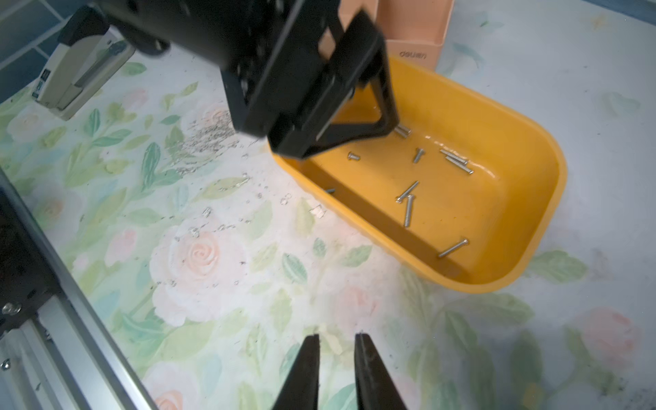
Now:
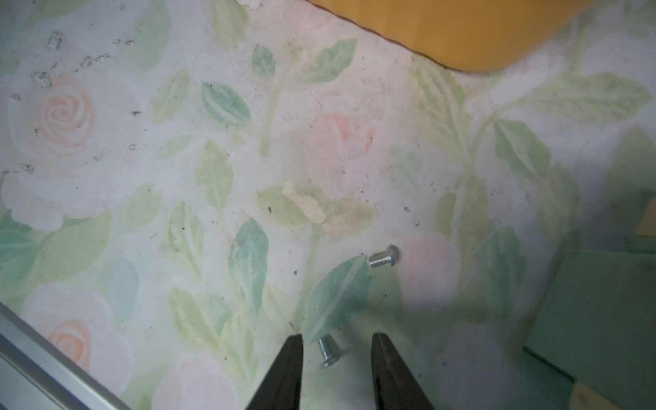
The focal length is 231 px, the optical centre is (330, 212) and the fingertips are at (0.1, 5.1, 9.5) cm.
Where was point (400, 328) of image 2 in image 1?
out of view
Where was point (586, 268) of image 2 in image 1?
out of view
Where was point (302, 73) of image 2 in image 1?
[339, 259]
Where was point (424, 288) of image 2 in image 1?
out of view
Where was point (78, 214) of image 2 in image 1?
[194, 318]
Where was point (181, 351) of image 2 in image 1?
out of view
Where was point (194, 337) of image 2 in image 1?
out of view
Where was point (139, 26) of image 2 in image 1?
[254, 214]
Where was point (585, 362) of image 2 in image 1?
out of view
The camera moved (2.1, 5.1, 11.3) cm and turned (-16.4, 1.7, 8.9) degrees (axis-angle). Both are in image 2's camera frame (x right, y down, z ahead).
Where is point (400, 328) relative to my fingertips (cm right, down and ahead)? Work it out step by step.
Same point in image 1: out of view, so can't triangulate
Estimated depth ≈ 12.2 cm
Right of the camera ≈ 3.7 cm
Down from the camera ≈ 5.7 cm
From the fingertips = (right, down, depth) - fingertips = (3.7, 5.7, 12.2) - (0.1, 5.1, 9.5) = (3.6, 0.6, 2.7) cm
Between the fingers? no
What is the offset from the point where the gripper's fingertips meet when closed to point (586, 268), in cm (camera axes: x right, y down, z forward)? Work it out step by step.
Same point in image 1: out of view, so can't triangulate
Estimated depth ≈ 10.8 cm
Right of the camera = (x - centre x) · depth / focal length = (586 - 330) · 10.8 / 231 = 12.0 cm
Down from the camera = (y - centre y) · depth / focal length = (268 - 212) · 10.8 / 231 = 2.6 cm
From the fingertips = (right, down, depth) - fingertips = (12.0, 2.6, 10.8) - (0.1, 5.1, 9.5) = (11.9, -2.5, 1.3) cm
Between the fingers? no
